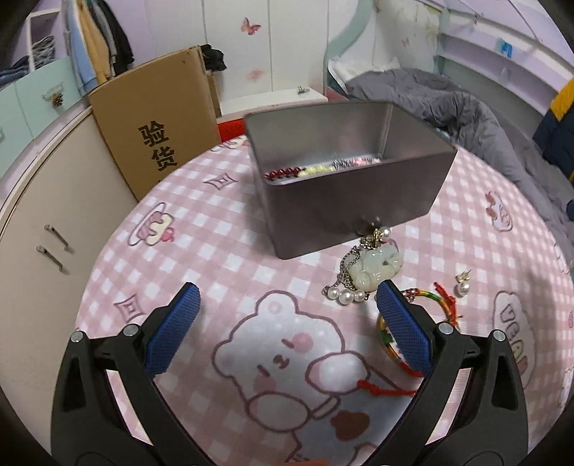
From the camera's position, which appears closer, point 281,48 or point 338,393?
point 338,393

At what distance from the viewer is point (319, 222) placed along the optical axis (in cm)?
13.2

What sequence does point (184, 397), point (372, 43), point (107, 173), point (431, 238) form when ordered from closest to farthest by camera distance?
point (184, 397) → point (431, 238) → point (107, 173) → point (372, 43)

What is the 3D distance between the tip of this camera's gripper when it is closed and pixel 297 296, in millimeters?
15

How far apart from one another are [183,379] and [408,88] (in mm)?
1477

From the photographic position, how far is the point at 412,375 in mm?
93

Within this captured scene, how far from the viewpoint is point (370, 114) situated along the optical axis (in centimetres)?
18.6

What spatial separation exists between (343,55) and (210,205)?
1599 millimetres

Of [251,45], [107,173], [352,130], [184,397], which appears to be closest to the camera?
[184,397]

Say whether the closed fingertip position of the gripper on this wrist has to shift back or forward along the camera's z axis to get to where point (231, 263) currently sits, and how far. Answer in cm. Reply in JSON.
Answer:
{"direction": "forward", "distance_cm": 2.1}

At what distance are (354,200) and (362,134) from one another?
0.371ft

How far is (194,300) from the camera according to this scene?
4.22 inches

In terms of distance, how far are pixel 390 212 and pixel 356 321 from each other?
0.260ft

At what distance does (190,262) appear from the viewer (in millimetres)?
152

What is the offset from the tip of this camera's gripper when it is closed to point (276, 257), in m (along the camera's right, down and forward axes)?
(-0.008, -0.009, 0.024)

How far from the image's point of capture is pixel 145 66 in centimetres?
47.4

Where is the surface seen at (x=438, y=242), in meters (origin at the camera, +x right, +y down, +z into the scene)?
(0.123, 0.018, 0.152)

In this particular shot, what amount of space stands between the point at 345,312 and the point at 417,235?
3.48 inches

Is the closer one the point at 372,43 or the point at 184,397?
the point at 184,397

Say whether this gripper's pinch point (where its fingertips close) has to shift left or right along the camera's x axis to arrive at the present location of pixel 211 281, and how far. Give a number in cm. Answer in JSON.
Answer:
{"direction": "left", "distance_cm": 5.3}

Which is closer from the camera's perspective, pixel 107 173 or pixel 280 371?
pixel 280 371

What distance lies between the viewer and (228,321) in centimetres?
12.5

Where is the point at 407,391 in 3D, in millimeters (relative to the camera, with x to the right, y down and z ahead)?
(69, 100, 87)

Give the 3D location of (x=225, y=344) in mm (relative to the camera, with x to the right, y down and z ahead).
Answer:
(-38, 75, 115)

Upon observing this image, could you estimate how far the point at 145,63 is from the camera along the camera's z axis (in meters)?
0.504

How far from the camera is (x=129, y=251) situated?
0.522 feet

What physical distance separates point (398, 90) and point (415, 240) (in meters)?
1.252
